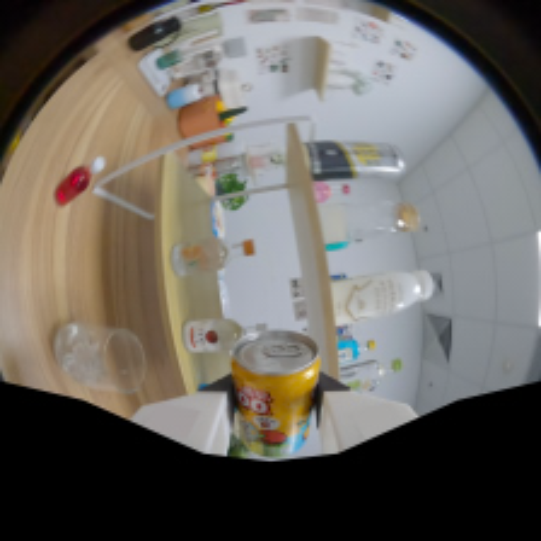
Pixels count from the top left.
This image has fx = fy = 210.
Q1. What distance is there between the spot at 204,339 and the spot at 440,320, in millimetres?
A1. 2335 millimetres

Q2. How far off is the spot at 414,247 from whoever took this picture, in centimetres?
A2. 199.7 centimetres

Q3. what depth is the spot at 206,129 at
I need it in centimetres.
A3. 58.1 centimetres

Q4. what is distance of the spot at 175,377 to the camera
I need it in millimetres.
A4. 417 millimetres

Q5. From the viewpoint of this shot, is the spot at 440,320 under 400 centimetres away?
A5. yes

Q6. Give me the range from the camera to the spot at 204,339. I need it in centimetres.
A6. 21.8 centimetres

